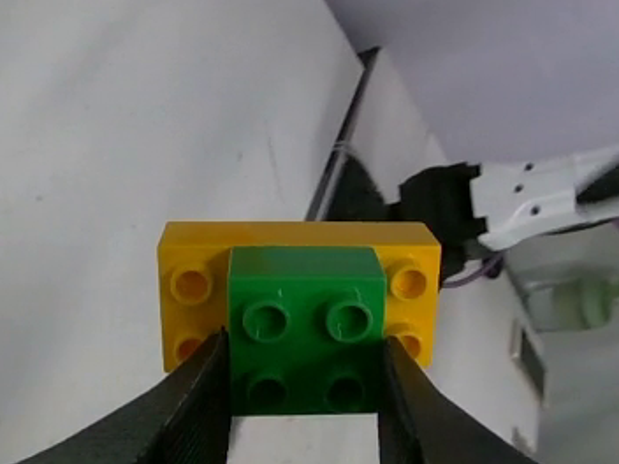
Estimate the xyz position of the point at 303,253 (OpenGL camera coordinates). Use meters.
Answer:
(-0.001, -0.005, -0.151)

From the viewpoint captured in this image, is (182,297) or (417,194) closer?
(182,297)

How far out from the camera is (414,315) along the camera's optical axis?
159 mm

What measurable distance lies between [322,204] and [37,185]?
300 mm

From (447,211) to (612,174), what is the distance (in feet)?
1.25

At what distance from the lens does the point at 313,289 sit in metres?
0.14

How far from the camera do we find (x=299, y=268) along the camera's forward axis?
5.65 inches

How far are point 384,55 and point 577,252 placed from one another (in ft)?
1.58

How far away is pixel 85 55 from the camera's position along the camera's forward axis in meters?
0.45

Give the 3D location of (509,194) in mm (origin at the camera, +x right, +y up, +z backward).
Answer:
(156, 29, -533)

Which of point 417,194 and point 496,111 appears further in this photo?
point 496,111

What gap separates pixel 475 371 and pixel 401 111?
346 mm

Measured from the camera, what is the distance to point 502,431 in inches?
36.02

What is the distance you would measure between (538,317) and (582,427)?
43.5 centimetres

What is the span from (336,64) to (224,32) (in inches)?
7.33

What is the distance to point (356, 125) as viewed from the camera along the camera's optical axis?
72.4 cm

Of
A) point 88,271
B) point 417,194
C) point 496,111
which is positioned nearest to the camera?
point 88,271

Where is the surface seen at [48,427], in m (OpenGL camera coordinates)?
(-0.140, -0.105, -0.367)

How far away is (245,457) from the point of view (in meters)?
0.48

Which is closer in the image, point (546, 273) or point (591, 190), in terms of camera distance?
point (591, 190)

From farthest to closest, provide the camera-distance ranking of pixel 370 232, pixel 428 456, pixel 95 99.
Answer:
pixel 95 99 > pixel 370 232 > pixel 428 456

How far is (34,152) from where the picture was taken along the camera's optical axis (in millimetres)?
400

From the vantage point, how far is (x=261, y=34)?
628 mm
